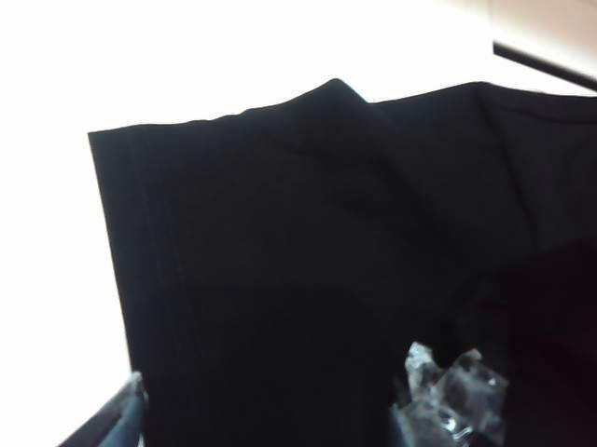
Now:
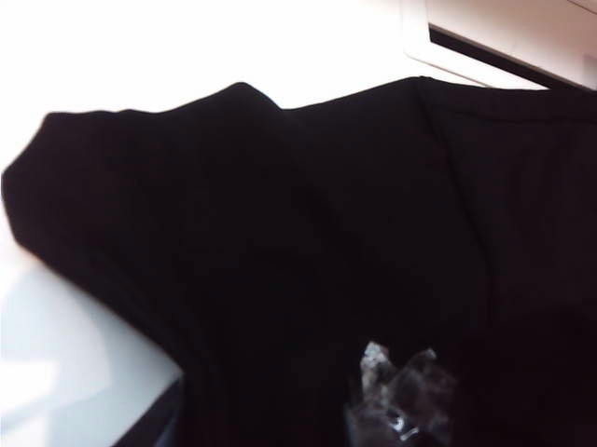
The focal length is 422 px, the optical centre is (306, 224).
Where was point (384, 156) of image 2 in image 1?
[449, 142]
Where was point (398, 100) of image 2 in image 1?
[463, 98]
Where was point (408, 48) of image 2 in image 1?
[473, 59]
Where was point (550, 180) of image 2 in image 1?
out of view
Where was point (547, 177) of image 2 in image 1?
out of view
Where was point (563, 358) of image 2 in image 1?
out of view
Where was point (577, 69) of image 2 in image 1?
out of view
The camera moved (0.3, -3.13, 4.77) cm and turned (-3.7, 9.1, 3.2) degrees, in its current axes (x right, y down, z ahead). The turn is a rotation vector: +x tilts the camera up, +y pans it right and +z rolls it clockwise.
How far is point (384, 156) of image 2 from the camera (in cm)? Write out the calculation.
In image 1: (449, 142)
Lens distortion: small
Corrected for the turn = (449, 142) rotated by (3.7, -9.1, -3.2) degrees = (374, 111)
Shift in y = 111 − 156 = -45 px
Pixels from centre = 111 − 224 = -113 px
Depth = (focal length × move down − pixels from centre × move ahead) / shift = (422 × (-3.13) − (-113) × 4.77) / (-45) = (-1320.86 − (-539.01)) / (-45) = -781.85 / (-45) = 17.4 cm
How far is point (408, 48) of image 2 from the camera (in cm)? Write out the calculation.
In image 1: (473, 59)
Lens distortion: small
Corrected for the turn = (473, 59) rotated by (3.7, -9.1, -3.2) degrees = (393, 28)
Shift in y = 28 − 48 = -20 px
Pixels from centre = 28 − 224 = -196 px
Depth = (focal length × move down − pixels from centre × move ahead) / shift = (422 × (-3.13) − (-196) × 4.77) / (-20) = (-1320.86 − (-934.92)) / (-20) = -385.94 / (-20) = 19.3 cm
